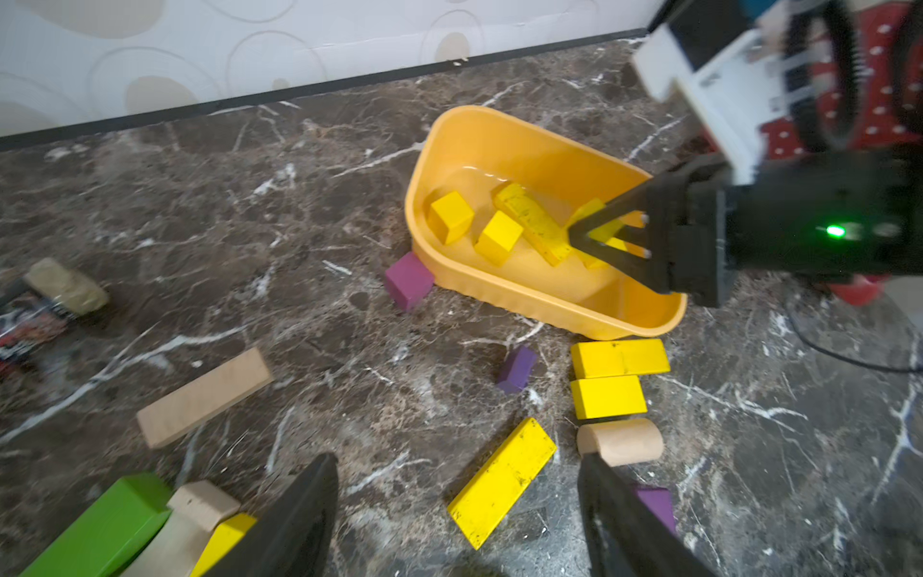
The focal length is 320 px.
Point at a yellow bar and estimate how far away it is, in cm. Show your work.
Position in the image: (501, 481)
Endpoints: (483, 466), (520, 496)
Size in the image = √((520 − 483)² + (496 − 466)²) = 48 px
Real size ≈ 3.4 cm
Distance from the camera = focal length × real size ÷ size in the image = 320 × 3.4 ÷ 48 = 22.7 cm
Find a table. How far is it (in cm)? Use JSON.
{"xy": [249, 225], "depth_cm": 28.2}
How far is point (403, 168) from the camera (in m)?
0.339
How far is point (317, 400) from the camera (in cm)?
24.4
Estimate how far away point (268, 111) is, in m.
0.328
